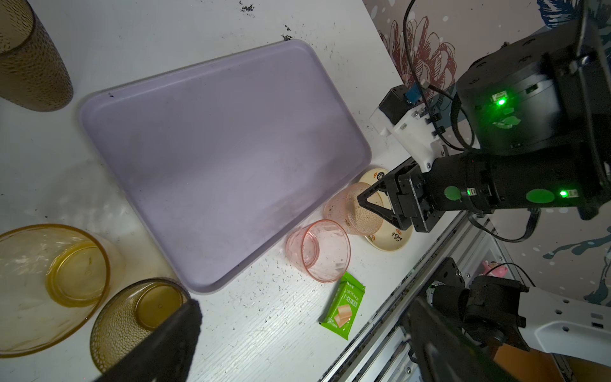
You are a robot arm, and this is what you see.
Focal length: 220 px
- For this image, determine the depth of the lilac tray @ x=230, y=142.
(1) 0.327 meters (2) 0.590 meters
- 1
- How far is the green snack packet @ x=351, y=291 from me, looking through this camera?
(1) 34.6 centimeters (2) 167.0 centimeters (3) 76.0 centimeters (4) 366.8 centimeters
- 1
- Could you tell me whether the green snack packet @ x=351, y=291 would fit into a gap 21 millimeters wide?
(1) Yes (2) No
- 2
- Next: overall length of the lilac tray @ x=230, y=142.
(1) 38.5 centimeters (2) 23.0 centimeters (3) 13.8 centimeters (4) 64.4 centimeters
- 1
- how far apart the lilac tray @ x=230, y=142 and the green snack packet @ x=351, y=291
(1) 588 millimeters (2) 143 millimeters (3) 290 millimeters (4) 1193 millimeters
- 3
